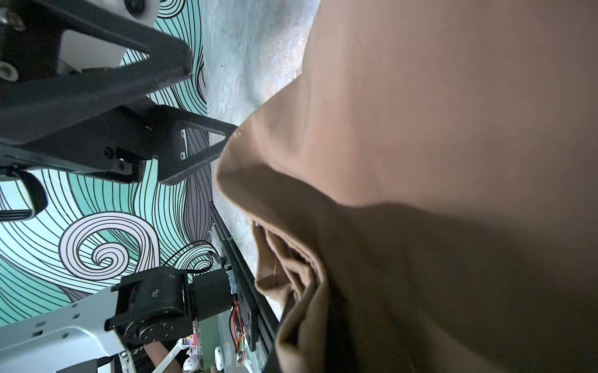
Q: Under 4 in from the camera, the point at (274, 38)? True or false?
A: False.
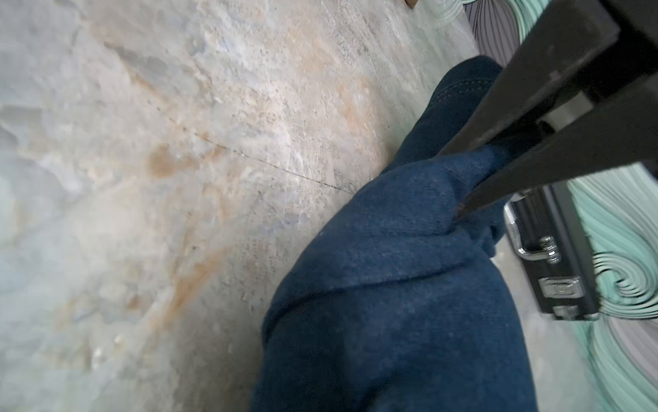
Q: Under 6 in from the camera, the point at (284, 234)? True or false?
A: True.
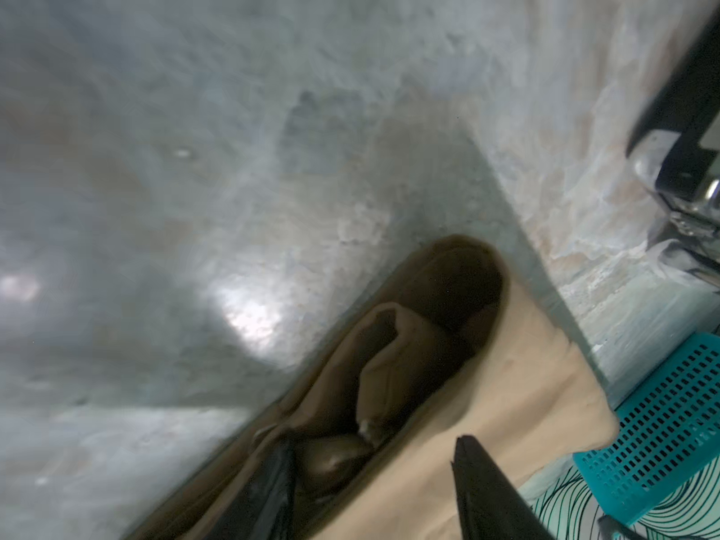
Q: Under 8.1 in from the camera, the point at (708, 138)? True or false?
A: True.
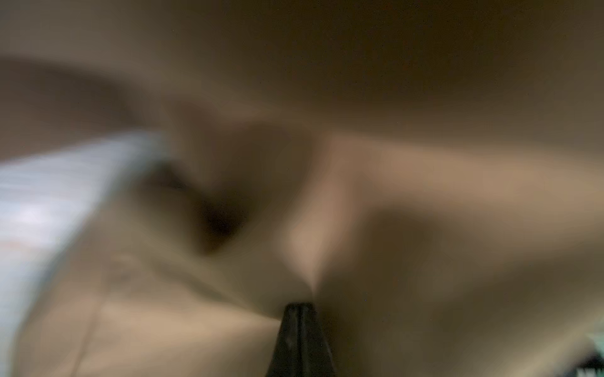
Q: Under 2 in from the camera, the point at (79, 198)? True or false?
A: False.
